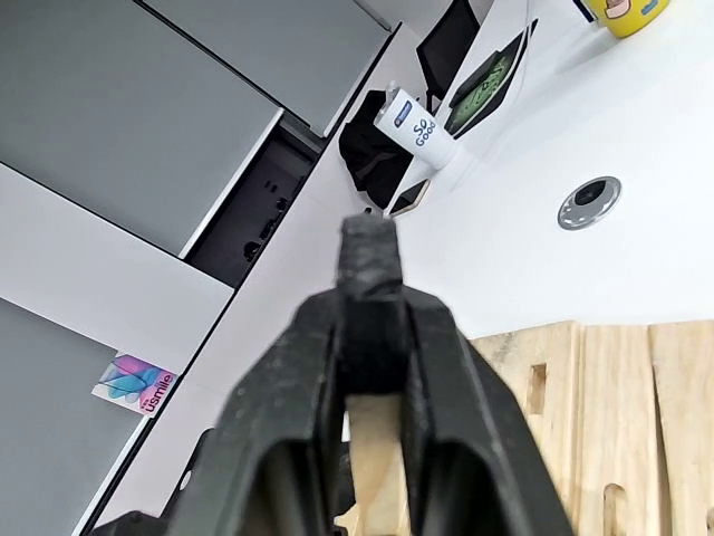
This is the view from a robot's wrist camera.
Find the depth of the surface at x=257, y=91.
Answer: approx. 6.6 feet
Which lies at the greater depth: the surface at x=79, y=497 or the surface at x=470, y=321?
Answer: the surface at x=79, y=497
Which has the larger depth value, the surface at x=95, y=203 or the surface at x=561, y=284?
Answer: the surface at x=95, y=203
depth of the surface at x=93, y=359
Answer: approx. 5.1 feet
Tell me the distance from the viewpoint to the surface at x=607, y=124.
Answer: approx. 1.2 feet
